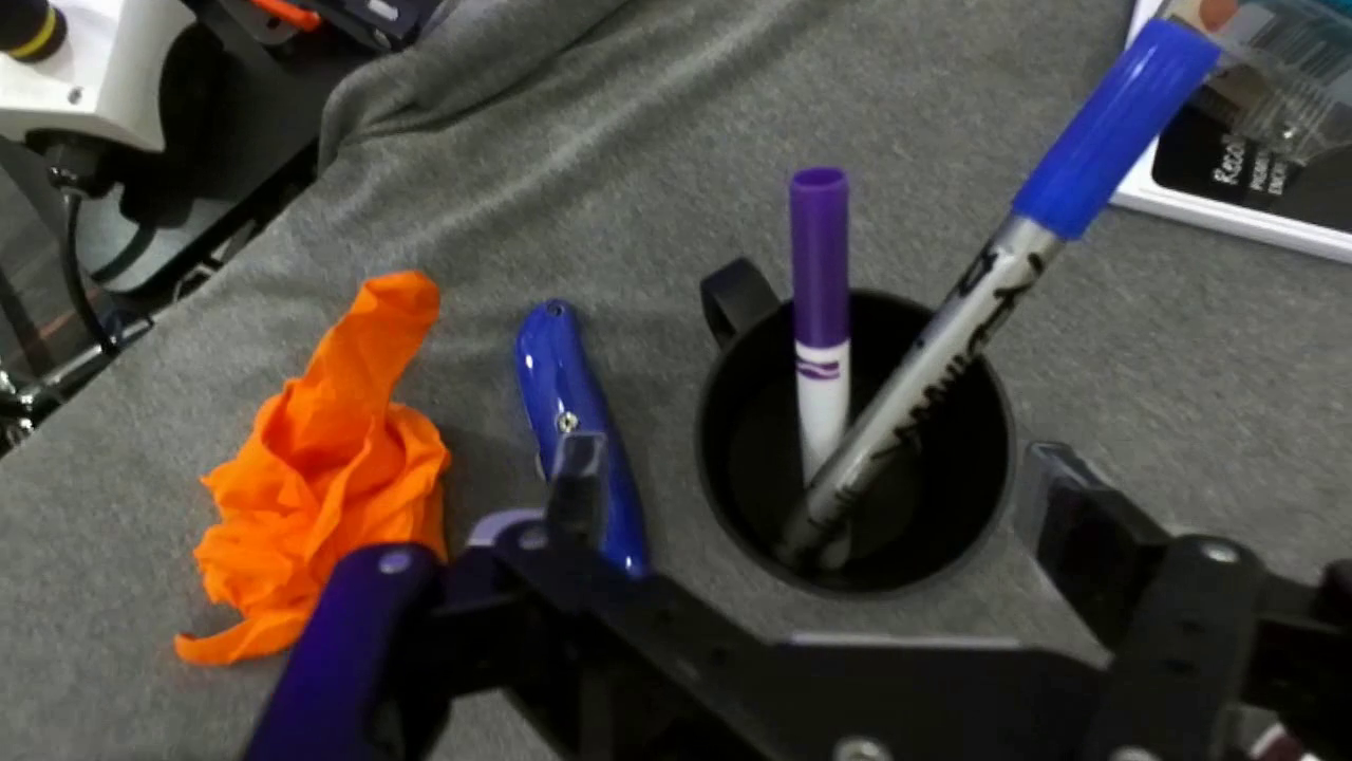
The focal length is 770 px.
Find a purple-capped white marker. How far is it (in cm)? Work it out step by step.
Location: (822, 265)
Endpoints: (794, 325), (848, 324)
Apparent size = √((848 − 794)² + (325 − 324)²) = 54 px
Real size ≈ 1.4 cm
Depth = focal length × real size ÷ apparent size = 770 × 1.4 ÷ 54 = 20.0 cm
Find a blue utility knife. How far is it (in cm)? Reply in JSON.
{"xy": [570, 391], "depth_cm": 33.1}
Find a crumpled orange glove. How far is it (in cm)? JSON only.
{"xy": [327, 485], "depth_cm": 29.2}
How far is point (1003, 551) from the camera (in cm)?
31.5
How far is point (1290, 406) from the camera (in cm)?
31.8
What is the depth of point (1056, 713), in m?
0.085
